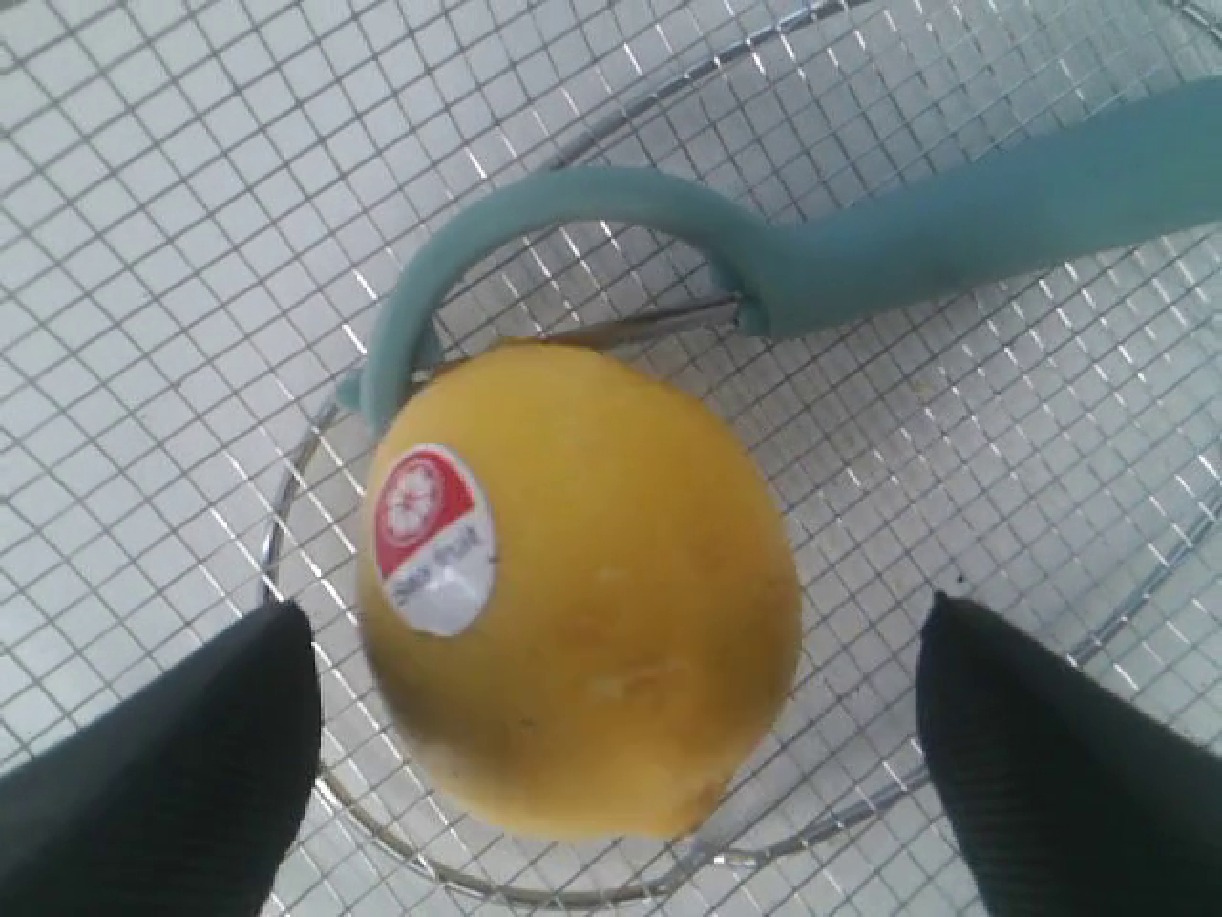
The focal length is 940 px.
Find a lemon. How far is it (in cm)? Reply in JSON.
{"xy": [583, 597], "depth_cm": 10.0}
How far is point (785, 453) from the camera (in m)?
0.164
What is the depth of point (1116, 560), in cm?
17.7
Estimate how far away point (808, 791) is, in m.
0.166
